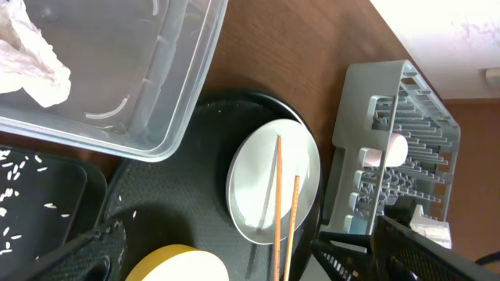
[request] Determine the left-right offset of the white tissue near [33, 71] from the fingertips.
(A) left: 141mm
(B) right: 141mm
[reply] A
[request] Give the vertical distance between the gripper's pointing direction and the white tissue near [33, 71] in the hand-mounted camera view.
(A) up: 41mm
(B) down: 41mm
[reply] A
[request] How far forward is the white tissue near [33, 71], measured from the fingertips along where the gripper points?
(A) 209mm
(B) 44mm
(C) 20mm
(D) 96mm
[reply] D
